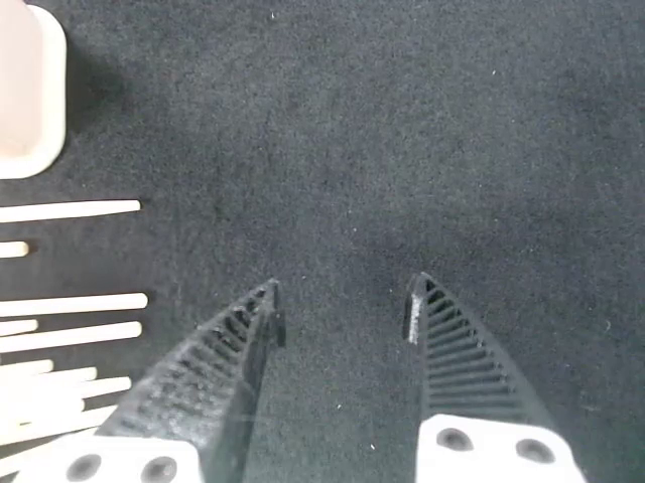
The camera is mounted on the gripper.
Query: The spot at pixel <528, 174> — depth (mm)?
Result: 177 mm.
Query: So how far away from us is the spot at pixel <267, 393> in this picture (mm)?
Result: 170 mm.
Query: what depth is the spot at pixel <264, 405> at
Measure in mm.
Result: 170 mm.
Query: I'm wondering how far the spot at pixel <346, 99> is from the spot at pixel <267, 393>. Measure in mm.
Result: 118 mm.
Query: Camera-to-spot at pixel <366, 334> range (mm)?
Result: 172 mm.
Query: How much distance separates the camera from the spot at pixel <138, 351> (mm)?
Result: 173 mm.
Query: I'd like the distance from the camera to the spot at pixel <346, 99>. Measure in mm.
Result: 183 mm.
